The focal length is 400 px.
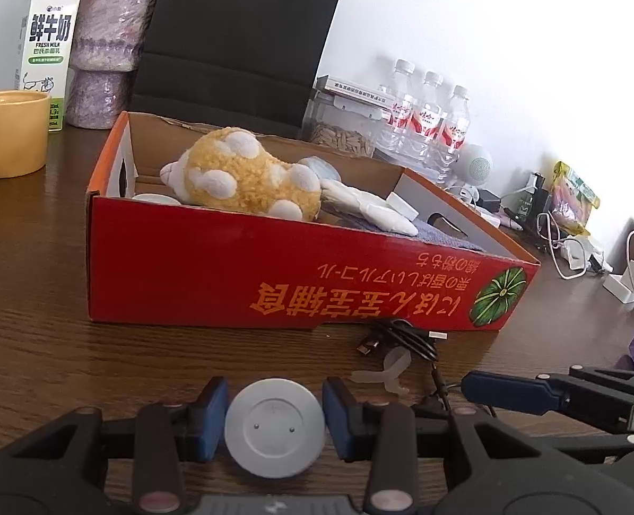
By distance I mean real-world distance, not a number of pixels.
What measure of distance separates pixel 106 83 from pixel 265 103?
24.1 centimetres

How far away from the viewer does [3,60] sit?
0.48 meters

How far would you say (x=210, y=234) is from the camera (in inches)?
6.96

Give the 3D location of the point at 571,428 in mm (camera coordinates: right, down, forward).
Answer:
(191, 118, 227)

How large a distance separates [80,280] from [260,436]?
6.08 inches

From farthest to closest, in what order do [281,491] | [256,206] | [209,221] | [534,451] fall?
[256,206] > [209,221] > [281,491] > [534,451]

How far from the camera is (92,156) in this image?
404 millimetres

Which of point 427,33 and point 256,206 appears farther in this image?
point 427,33

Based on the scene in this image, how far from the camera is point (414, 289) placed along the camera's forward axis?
248mm

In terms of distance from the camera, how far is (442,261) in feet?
0.80

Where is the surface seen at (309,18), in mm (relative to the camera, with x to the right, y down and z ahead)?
(-2, -343, 493)

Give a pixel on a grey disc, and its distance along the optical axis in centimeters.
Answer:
[275,429], 12.8 centimeters

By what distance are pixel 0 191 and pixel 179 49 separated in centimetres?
33.2

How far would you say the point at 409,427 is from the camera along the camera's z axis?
85 mm

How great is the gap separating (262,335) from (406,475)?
16.2cm

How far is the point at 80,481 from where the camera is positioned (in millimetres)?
52

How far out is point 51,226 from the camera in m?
0.25

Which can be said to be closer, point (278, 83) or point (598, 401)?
point (598, 401)
